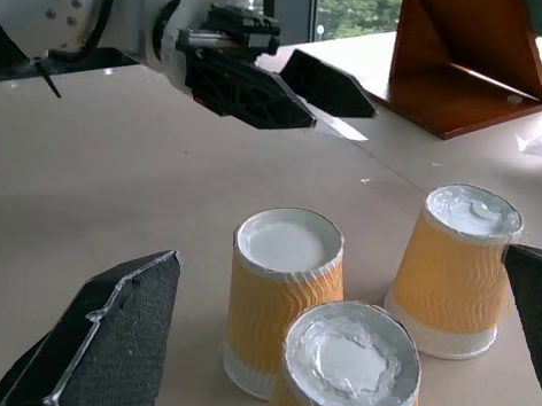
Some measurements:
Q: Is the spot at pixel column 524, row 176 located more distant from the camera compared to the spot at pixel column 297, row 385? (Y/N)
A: Y
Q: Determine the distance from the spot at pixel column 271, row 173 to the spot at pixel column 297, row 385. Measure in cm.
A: 29.9 cm
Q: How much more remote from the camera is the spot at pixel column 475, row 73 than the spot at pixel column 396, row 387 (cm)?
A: 49.9 cm
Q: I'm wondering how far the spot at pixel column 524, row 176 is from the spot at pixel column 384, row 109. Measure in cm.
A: 19.6 cm
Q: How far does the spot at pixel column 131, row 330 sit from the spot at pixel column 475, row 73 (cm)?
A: 70.4 cm
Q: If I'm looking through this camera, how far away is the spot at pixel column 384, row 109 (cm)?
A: 57.3 cm
